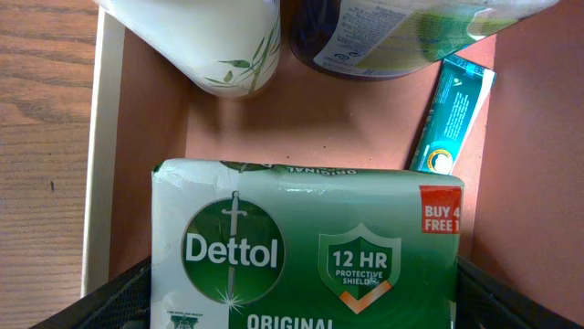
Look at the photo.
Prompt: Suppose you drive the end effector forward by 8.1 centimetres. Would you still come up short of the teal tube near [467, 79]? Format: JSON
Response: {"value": true}

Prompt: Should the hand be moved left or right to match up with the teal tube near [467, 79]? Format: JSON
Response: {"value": "right"}

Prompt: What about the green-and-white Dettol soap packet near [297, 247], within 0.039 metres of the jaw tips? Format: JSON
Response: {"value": true}

